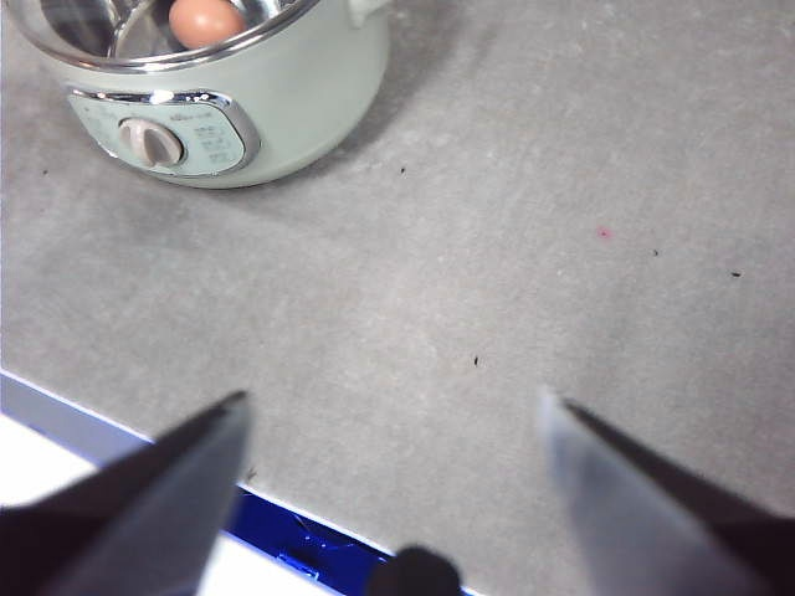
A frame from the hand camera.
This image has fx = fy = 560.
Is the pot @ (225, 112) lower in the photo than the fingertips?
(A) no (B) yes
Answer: (A)
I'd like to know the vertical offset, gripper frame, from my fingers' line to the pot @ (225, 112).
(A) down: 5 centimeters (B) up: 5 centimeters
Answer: (B)
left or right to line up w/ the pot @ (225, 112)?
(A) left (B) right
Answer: (A)
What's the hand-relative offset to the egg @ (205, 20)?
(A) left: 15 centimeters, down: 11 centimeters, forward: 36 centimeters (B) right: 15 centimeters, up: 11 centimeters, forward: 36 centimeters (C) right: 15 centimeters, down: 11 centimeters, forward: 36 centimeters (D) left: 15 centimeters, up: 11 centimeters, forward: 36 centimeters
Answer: (D)
